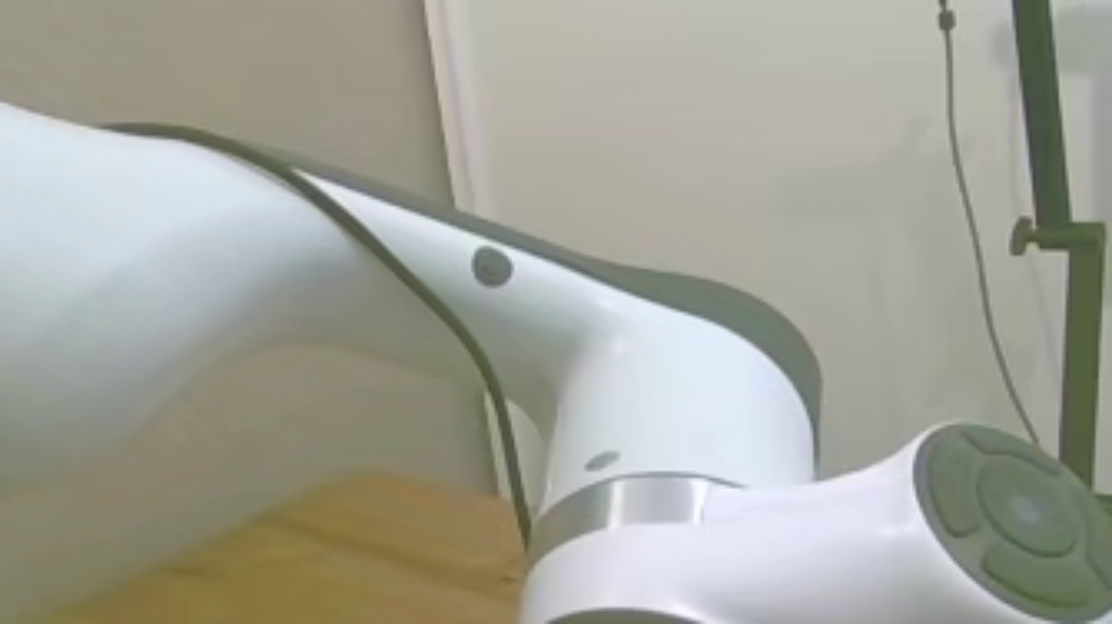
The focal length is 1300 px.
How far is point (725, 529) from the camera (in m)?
0.38
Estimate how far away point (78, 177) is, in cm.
34.0
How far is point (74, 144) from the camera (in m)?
0.35
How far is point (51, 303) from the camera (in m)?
0.32
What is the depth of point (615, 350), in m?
0.44
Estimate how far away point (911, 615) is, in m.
0.36
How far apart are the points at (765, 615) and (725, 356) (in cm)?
10.0
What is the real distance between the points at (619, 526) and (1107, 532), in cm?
14.0
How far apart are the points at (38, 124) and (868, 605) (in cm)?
26.3
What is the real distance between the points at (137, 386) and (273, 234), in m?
0.07
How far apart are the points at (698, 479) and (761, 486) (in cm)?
1.9
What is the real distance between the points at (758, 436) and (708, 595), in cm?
6.8
